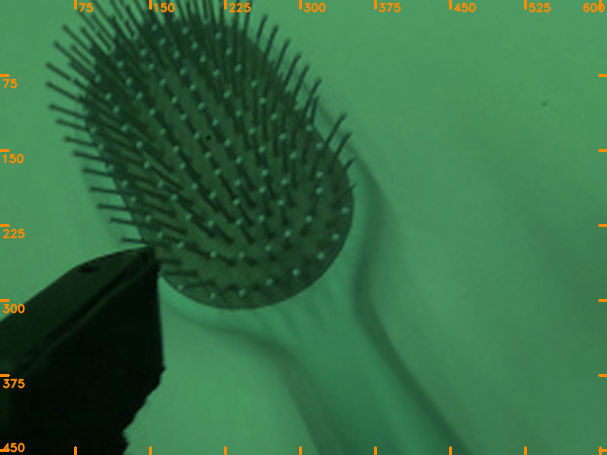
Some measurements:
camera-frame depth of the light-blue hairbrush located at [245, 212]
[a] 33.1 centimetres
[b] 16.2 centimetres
[b] 16.2 centimetres
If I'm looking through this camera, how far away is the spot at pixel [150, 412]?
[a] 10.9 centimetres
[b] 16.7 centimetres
[b] 16.7 centimetres
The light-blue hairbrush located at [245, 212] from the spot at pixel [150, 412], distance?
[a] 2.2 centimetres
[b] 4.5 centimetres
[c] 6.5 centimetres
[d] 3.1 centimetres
[c] 6.5 centimetres
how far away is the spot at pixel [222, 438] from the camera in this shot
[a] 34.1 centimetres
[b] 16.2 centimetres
[b] 16.2 centimetres
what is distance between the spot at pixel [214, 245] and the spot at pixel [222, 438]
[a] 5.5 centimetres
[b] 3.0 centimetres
[a] 5.5 centimetres
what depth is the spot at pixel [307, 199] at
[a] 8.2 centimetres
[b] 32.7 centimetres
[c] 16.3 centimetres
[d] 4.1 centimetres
[c] 16.3 centimetres
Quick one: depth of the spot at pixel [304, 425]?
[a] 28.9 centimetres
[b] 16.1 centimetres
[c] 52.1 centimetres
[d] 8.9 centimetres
[b] 16.1 centimetres
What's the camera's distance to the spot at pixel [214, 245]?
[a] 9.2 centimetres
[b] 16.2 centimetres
[b] 16.2 centimetres
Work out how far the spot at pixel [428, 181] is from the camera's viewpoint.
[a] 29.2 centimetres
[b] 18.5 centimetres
[b] 18.5 centimetres
